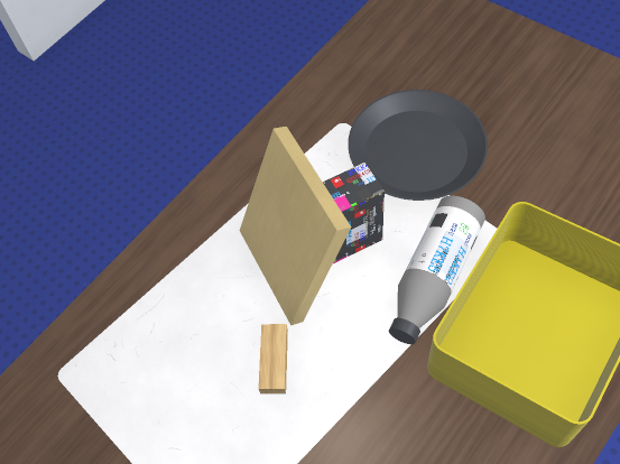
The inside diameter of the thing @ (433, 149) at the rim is 16.2 centimetres.
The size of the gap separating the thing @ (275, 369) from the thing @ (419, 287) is 10.9 centimetres.
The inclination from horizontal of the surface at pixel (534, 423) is 90°.
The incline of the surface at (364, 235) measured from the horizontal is 90°.
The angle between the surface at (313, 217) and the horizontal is 68°.
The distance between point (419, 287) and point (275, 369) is 17.3 centimetres.
